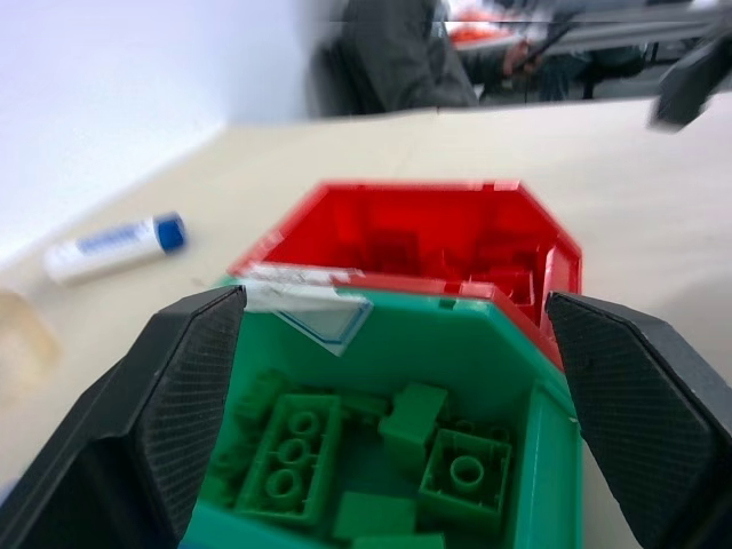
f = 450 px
Give the 3D distance separating the point at <650, 360> and the person located at <402, 57>. Round it. Approximately 98 centimeters.
distance the point at <345, 519> and the point at <701, 435>
Round it. It's about 15 centimeters.
distance camera the person located at <402, 57>
Round it. That's 92 centimeters.
